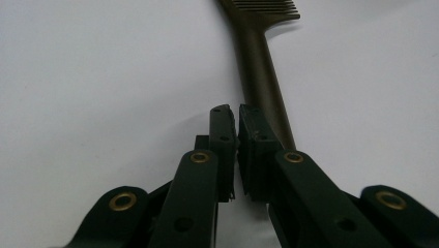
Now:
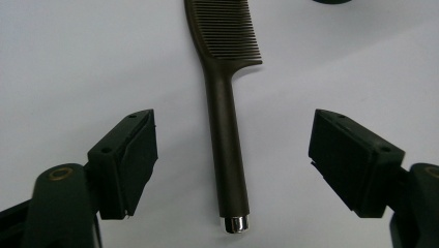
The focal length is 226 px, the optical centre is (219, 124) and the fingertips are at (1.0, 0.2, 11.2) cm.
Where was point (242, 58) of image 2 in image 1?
[276, 12]
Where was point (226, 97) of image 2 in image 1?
[260, 49]
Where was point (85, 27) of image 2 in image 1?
out of view
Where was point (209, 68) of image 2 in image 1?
[238, 21]
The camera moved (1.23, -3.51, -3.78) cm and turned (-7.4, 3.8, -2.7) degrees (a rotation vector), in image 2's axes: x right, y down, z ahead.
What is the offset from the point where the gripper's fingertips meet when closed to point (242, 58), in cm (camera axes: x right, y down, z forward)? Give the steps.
Match in image 1: (276, 12)
Lens distortion: small
Without the rotation = (276, 12) rotated by (7.4, -3.8, 2.7) degrees = (270, -22)
Shift in y = -22 − 58 = -80 px
Pixels from centre = -22 − 124 = -146 px
Depth = (focal length × move down − pixels from centre × move ahead) ÷ shift = (226 × (-3.51) − (-146) × (-3.78)) ÷ (-80) = (-793.26 − 551.88) ÷ (-80) = -1345.14 ÷ (-80) = 16.8 cm
Right of the camera = (x − centre x) × depth ÷ focal length = (242 − 219) × 16.8 ÷ 226 = 1.7 cm
Down from the camera = (y − centre y) × depth ÷ focal length = (58 − 124) × 16.8 ÷ 226 = -4.9 cm
From the fingertips = (right, down, depth) − fingertips = (1.7, -4.9, 16.8) − (1.0, 0.2, 11.2) = (0.7, -5.1, 5.6) cm
Between the fingers? no
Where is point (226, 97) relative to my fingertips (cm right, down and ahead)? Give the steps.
Match in image 1: (260, 49)
Lens distortion: small
Without the rotation = (260, 49) rotated by (7.4, -3.8, 2.7) degrees = (251, 18)
Shift in y = 18 − 97 = -79 px
Pixels from centre = 18 − 124 = -106 px
Depth = (focal length × move down − pixels from centre × move ahead) ÷ shift = (226 × (-3.51) − (-106) × (-3.78)) ÷ (-79) = (-793.26 − 400.68) ÷ (-79) = -1193.94 ÷ (-79) = 15.1 cm
Right of the camera = (x − centre x) × depth ÷ focal length = (226 − 219) × 15.1 ÷ 226 = 0.5 cm
Down from the camera = (y − centre y) × depth ÷ focal length = (97 − 124) × 15.1 ÷ 226 = -1.8 cm
From the fingertips = (right, down, depth) − fingertips = (0.5, -1.8, 15.1) − (1.0, 0.2, 11.2) = (-0.5, -2.0, 3.9) cm
Between the fingers? no
